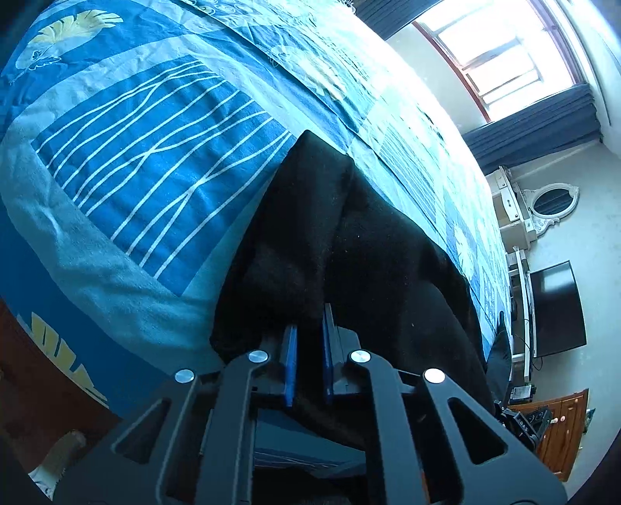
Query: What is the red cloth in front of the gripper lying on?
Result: The cloth is black, not red; it's on the bed.
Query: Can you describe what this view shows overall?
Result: The camera looks across a bedroom that appears tilted, with the gripper's dark jaws at the bottom reaching toward a piece of black fabric. The fabric rests on a blue and white patterned bedspread. Beyond it are a bright window with dark curtains, an ornate white mirror, a screen and a wooden cabinet.
Query: Camera-wise, the blue patterned cover at (155, 163) or the spot at pixel (475, 270), which is closer?
Result: The blue patterned cover at (155, 163).
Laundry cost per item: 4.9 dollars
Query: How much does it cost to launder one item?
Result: Laundering one item costs 4.9 dollars.
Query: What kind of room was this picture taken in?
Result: It was taken in a bedroom.
